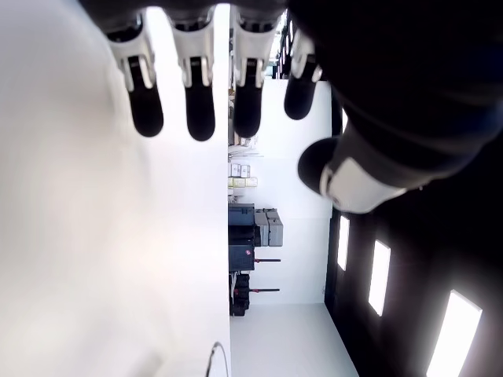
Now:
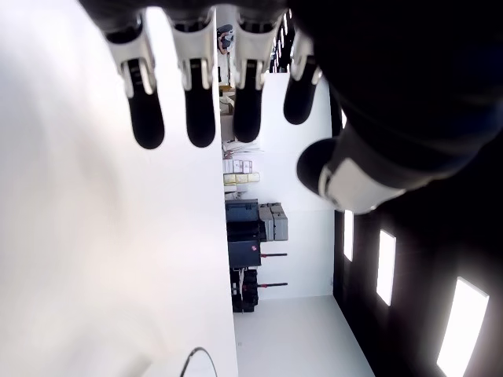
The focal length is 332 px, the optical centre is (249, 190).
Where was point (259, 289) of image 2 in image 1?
[251, 294]
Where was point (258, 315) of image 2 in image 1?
[249, 319]
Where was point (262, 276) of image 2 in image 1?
[255, 280]
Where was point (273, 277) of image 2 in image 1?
[266, 283]
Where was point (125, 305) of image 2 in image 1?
[141, 296]
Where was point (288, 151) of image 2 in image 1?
[286, 155]
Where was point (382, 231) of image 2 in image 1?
[377, 241]
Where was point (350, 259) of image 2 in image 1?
[343, 269]
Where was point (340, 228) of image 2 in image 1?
[335, 238]
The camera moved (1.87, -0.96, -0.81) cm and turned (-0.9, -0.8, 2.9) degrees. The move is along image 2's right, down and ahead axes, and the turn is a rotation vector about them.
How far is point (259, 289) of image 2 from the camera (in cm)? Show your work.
In image 1: (251, 294)
Lens distortion: small
Corrected for the turn = (251, 294) rotated by (0.9, 0.8, -2.9) degrees = (261, 288)
Parallax in x = 261 - 259 = 2 px, too small to triangulate
Depth by eye ≈ 447.3 cm
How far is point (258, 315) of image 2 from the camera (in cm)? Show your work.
In image 1: (249, 319)
Lens distortion: too large to triangulate
Depth by eye ≈ 399.7 cm
